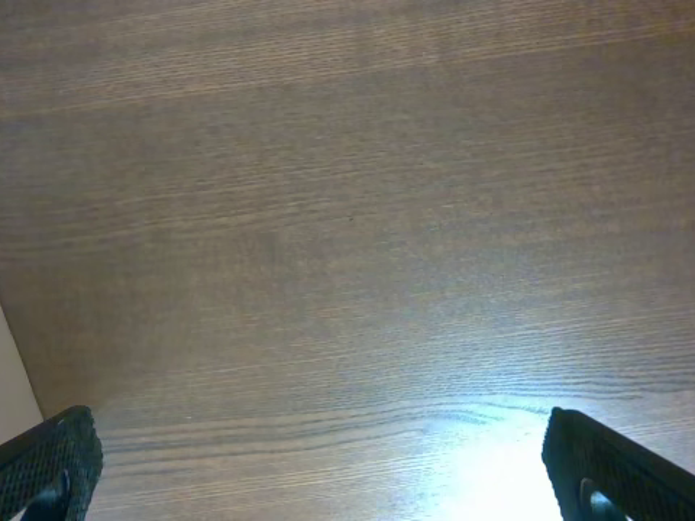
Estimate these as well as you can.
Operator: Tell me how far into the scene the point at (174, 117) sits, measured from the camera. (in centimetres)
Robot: 33.8 cm
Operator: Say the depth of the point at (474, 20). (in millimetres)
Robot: 355 mm
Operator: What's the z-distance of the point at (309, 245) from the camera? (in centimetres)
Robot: 35.0 cm
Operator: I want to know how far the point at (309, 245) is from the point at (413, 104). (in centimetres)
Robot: 13.1 cm
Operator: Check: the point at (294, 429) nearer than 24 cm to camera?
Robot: no
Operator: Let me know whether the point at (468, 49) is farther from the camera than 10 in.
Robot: yes
